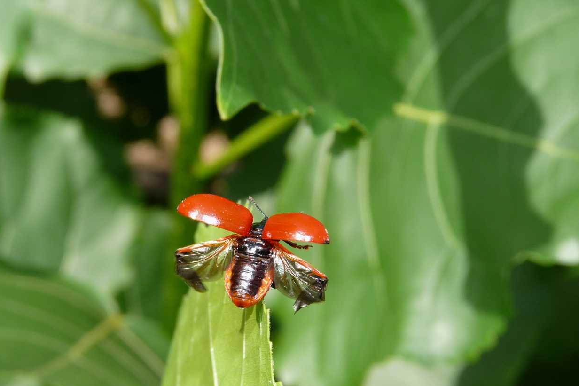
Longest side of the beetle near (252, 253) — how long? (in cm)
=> Around 1.8 cm long.
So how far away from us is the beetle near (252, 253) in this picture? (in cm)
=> Roughly 12.2 cm from the viewpoint.
